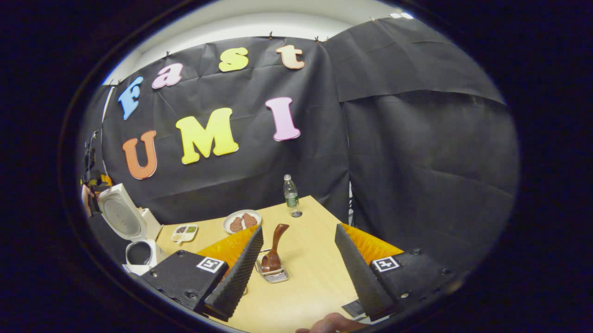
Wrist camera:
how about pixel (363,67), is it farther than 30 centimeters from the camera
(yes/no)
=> yes
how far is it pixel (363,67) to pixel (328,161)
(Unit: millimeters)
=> 810 millimeters
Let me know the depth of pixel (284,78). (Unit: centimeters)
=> 85.6 centimeters
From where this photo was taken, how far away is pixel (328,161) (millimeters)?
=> 1028 millimeters
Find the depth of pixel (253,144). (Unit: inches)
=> 33.0 inches
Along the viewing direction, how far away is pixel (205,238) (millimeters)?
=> 527 millimeters
